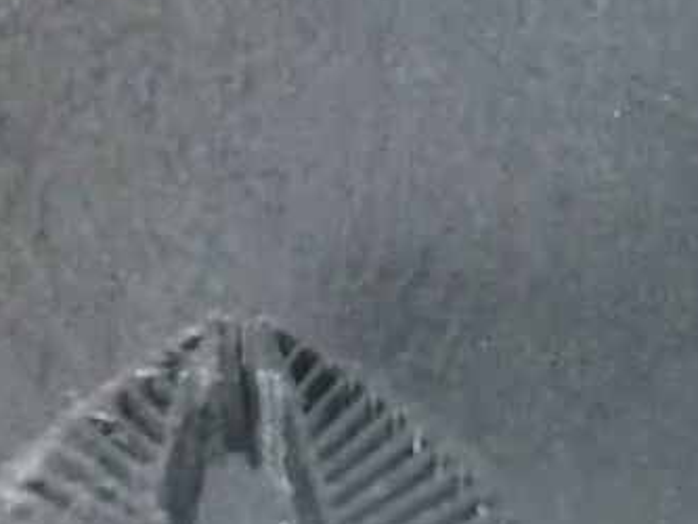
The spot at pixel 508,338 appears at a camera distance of 6.4 inches.
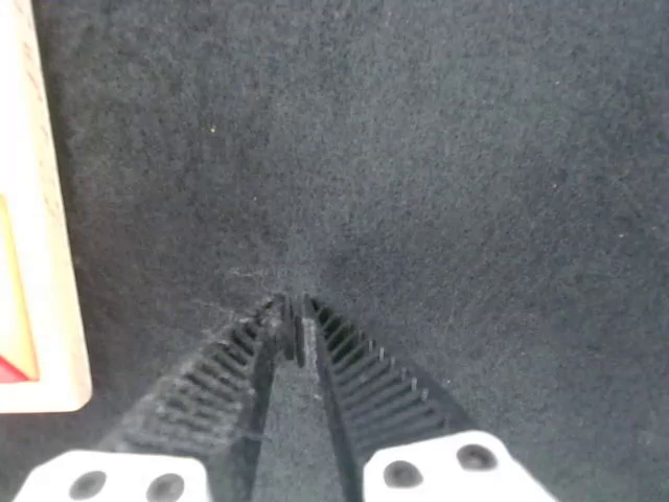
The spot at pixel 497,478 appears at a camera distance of 2.9 inches.
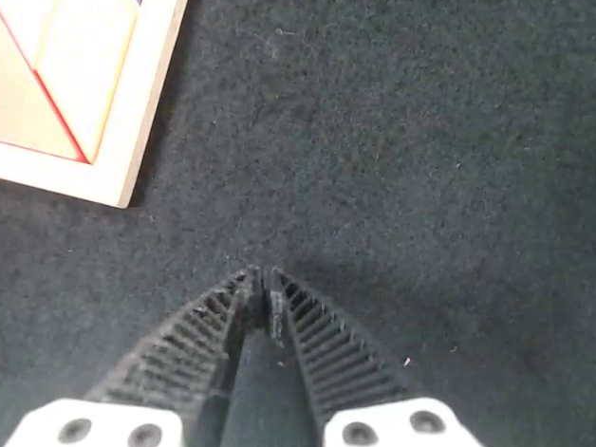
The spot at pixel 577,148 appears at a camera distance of 5.8 inches.
